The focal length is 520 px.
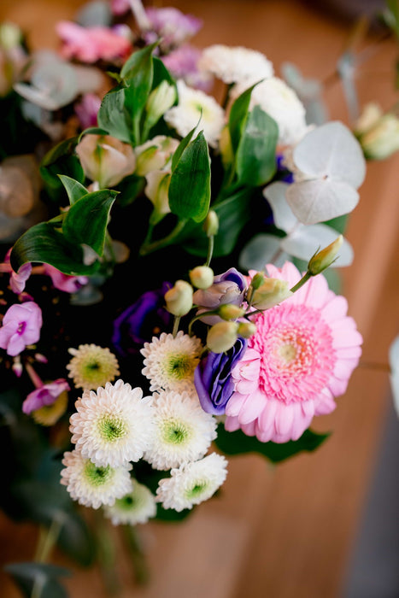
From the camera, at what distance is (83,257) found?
298 millimetres

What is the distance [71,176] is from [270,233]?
139mm

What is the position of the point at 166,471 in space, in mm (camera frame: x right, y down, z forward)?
(-19, 100, 302)

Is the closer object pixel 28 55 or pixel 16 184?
pixel 16 184

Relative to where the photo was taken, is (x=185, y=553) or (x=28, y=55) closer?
(x=28, y=55)

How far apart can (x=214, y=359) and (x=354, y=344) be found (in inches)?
3.5

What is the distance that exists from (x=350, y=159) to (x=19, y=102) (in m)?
0.25

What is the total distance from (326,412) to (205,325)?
8 cm

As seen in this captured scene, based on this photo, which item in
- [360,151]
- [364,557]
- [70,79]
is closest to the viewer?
[360,151]

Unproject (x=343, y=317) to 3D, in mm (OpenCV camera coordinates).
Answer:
(80, 10, 289)

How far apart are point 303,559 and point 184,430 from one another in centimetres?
48

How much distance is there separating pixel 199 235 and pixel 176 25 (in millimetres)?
235

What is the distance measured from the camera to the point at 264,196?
1.13 feet

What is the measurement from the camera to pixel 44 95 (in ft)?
1.25

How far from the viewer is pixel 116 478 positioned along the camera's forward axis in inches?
10.7

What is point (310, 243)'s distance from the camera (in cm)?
32

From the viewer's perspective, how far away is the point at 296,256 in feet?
1.10

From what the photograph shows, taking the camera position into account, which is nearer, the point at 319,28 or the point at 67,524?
the point at 67,524

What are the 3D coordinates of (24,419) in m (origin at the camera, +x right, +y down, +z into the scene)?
(-0.15, 0.10, 0.43)

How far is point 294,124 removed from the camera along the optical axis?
0.33 meters

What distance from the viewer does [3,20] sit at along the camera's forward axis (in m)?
0.84

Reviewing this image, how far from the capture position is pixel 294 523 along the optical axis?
66 cm

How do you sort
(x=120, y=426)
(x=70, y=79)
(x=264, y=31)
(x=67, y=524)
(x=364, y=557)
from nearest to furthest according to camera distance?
(x=120, y=426)
(x=70, y=79)
(x=67, y=524)
(x=364, y=557)
(x=264, y=31)
